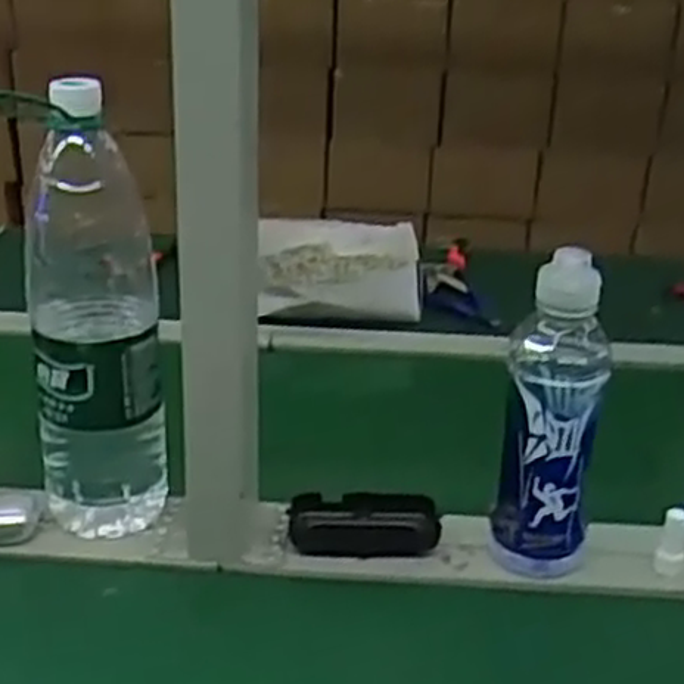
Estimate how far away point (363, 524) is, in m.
0.78
